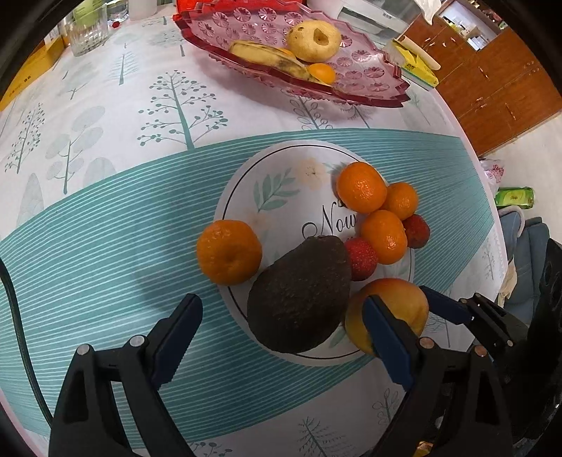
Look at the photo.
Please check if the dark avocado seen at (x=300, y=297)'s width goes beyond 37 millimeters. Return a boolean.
True
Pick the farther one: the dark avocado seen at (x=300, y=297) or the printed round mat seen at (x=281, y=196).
The printed round mat.
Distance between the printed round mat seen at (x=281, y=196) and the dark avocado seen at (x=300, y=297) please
About 9.2 centimeters.
